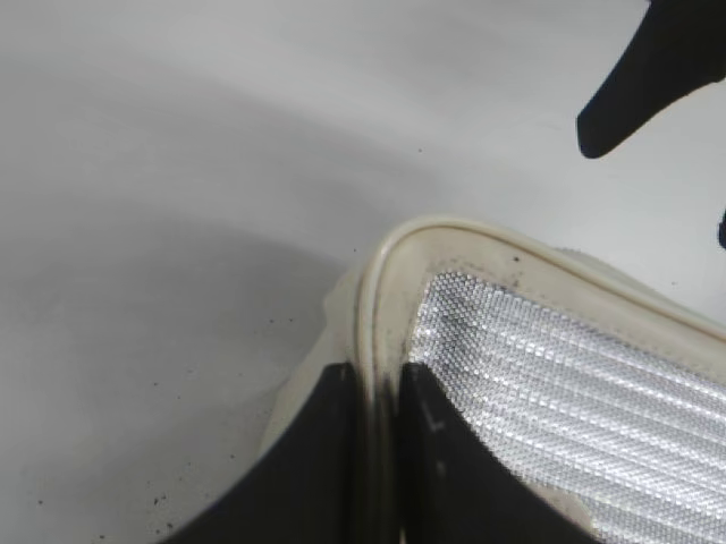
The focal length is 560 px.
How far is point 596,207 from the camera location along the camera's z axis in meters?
0.239

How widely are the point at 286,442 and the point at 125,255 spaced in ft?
0.428

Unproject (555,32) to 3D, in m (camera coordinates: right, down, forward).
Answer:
(0.089, -0.103, 0.261)

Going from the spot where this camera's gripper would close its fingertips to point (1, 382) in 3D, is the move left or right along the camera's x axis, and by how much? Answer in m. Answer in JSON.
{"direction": "left", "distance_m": 0.115}

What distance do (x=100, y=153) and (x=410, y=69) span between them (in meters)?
0.127

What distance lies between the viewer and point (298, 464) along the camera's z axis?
0.080 m

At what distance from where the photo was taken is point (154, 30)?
217mm

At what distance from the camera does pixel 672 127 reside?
0.852 feet

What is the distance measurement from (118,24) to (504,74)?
6.27 inches

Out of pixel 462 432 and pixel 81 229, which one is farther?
pixel 81 229

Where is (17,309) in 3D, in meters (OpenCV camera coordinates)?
(-0.111, 0.018, 0.181)

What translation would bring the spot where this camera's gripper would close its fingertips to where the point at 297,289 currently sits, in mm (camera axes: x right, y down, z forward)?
(-26, -22, 82)

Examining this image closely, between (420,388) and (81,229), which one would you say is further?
(81,229)

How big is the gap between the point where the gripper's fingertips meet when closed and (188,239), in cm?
10.9

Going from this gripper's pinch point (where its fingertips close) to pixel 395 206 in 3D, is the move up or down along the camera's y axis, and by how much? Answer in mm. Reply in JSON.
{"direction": "up", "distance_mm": 54}

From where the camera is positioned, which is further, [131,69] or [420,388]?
[131,69]

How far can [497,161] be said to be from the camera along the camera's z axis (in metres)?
0.235

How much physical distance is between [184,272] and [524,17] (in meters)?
0.190

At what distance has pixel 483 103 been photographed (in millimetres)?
242

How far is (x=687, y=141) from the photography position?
0.259 meters

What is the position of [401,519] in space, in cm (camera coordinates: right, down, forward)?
(0.7, 4.8, 10.1)

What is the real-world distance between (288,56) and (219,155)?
0.053 meters

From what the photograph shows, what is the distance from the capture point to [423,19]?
24.7 centimetres

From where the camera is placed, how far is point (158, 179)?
20.2 centimetres

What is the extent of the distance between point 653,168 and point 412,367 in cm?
19.1
